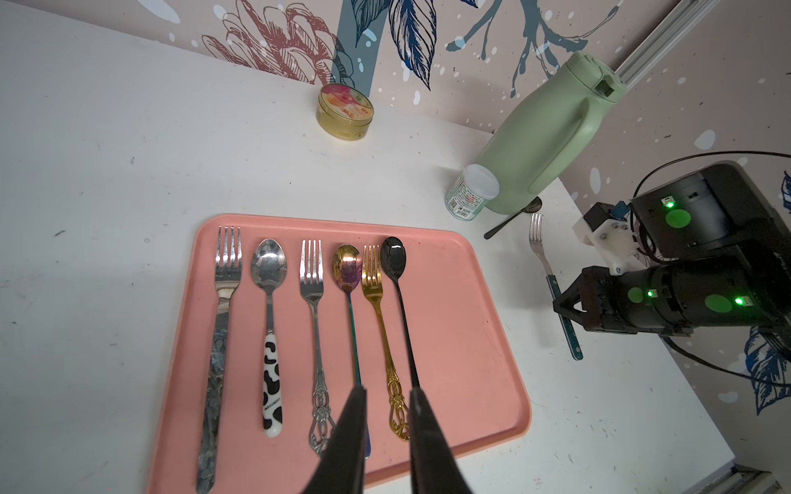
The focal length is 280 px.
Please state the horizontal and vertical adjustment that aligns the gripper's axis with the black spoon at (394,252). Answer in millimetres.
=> Right: 5 mm; down: 94 mm
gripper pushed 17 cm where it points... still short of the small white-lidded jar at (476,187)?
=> Yes
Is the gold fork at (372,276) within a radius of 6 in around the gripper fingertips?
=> No
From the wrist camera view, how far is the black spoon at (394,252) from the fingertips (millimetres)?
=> 281 mm
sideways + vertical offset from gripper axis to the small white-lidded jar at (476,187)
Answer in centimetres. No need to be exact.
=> Right: 14 cm; down: 4 cm
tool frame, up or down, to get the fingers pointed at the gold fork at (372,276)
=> Down
